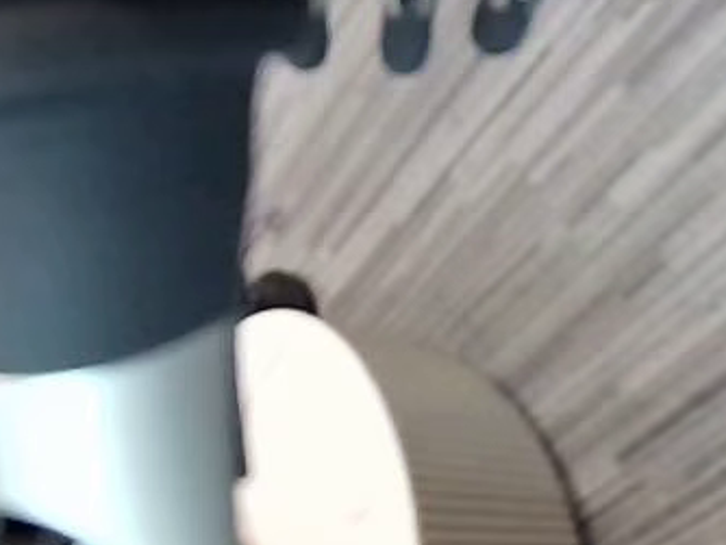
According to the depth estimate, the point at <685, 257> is 697mm from the camera.
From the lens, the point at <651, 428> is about 693mm away.
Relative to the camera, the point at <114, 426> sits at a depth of 82mm.
